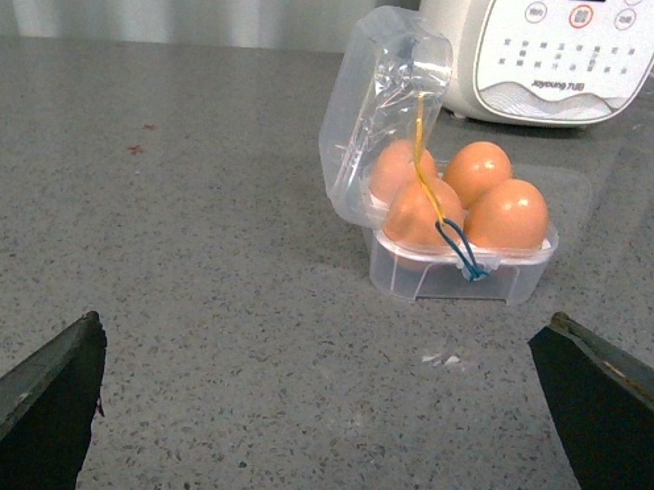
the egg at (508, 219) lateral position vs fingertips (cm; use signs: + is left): -11
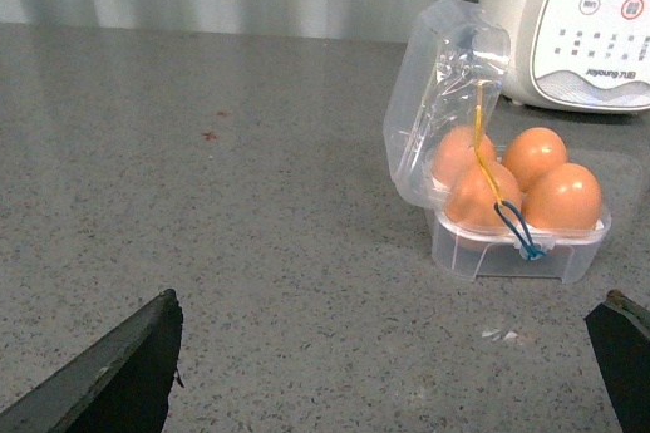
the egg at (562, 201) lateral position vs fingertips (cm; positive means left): -11
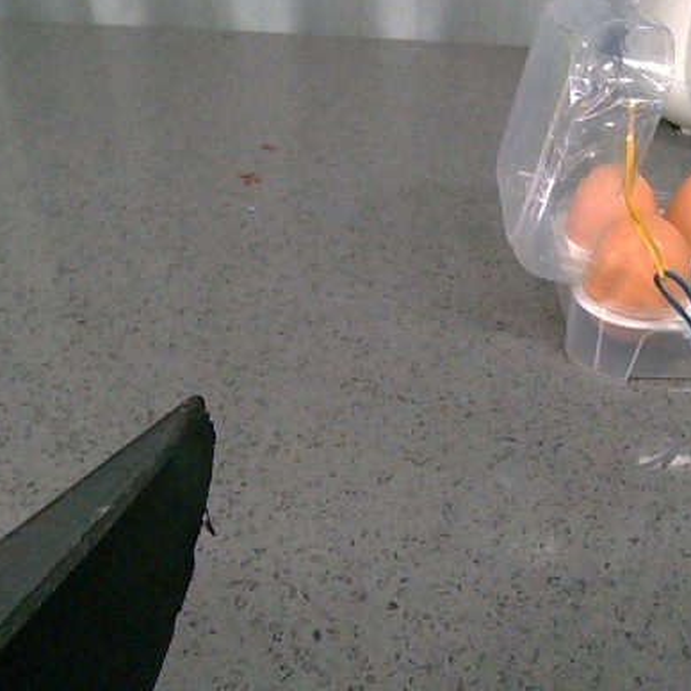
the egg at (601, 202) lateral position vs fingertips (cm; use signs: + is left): -5
